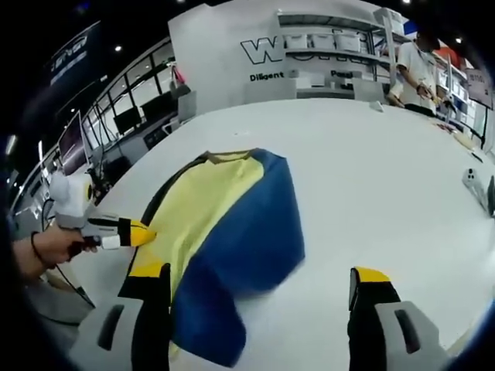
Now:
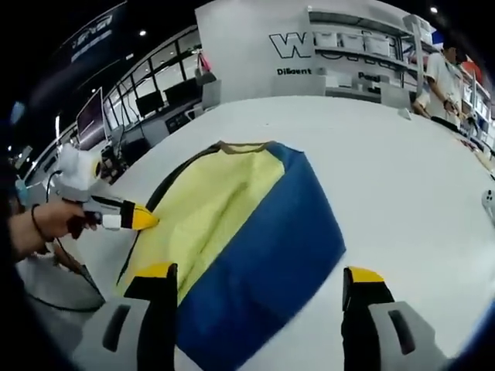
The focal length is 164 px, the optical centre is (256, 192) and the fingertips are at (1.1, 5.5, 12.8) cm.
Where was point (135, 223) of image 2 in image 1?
[133, 240]
